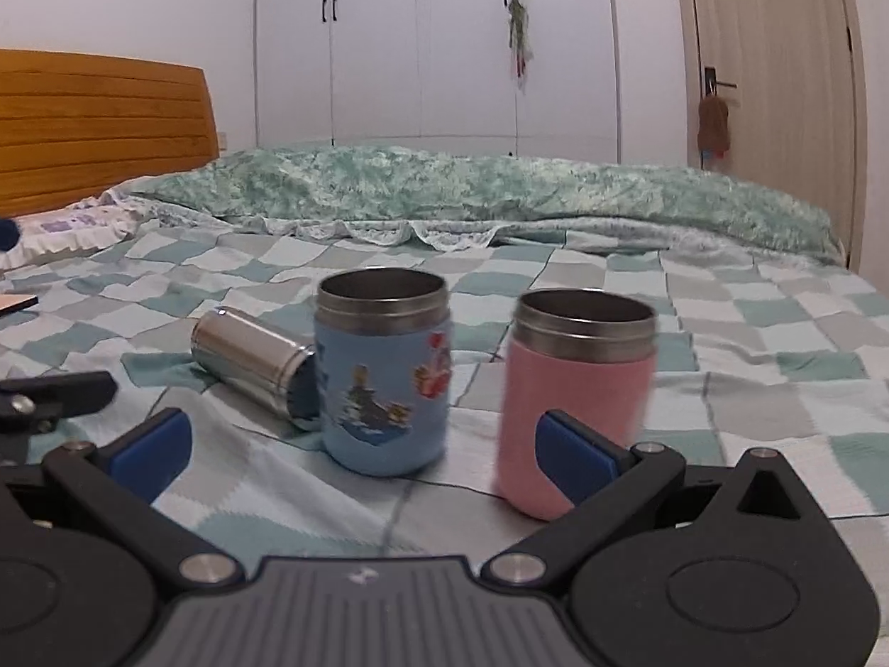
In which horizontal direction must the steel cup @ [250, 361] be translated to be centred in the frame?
right

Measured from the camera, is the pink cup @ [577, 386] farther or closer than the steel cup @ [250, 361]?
closer

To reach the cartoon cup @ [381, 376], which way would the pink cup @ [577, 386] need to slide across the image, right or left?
left

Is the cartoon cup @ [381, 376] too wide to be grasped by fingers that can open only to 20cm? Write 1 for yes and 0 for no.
0

